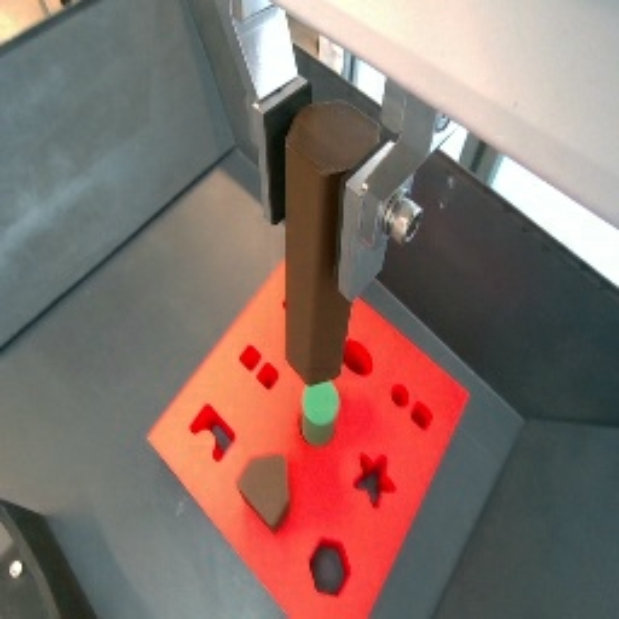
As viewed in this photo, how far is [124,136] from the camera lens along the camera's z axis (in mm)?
507

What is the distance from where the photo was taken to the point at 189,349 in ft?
1.495

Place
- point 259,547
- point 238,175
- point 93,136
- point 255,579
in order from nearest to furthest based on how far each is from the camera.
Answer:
point 259,547, point 255,579, point 93,136, point 238,175

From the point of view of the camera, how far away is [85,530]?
0.376 meters

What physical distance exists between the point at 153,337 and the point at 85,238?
0.140 m

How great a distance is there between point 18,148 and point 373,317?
1.468 feet

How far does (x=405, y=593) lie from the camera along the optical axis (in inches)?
14.11

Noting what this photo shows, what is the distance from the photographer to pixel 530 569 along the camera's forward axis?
0.325m

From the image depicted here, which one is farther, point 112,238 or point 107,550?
point 112,238

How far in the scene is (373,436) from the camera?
14.47 inches

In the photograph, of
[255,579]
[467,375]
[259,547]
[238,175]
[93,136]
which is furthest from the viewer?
[238,175]

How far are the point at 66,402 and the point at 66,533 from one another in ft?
0.354

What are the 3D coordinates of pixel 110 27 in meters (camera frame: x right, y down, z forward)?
(-0.254, -0.279, 0.493)

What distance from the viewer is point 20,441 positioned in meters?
0.409

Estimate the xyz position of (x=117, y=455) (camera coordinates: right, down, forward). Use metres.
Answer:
(-0.200, 0.119, 0.405)

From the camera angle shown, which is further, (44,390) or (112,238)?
(112,238)

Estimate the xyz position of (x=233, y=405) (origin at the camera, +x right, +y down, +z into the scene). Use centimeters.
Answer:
(-6.9, 7.2, 37.8)

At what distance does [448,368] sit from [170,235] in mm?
388

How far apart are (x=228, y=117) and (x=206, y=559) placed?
45.8cm

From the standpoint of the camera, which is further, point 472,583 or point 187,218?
point 187,218

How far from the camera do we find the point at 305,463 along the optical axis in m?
0.357

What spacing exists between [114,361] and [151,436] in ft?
0.403

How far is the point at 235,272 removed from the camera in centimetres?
50.0
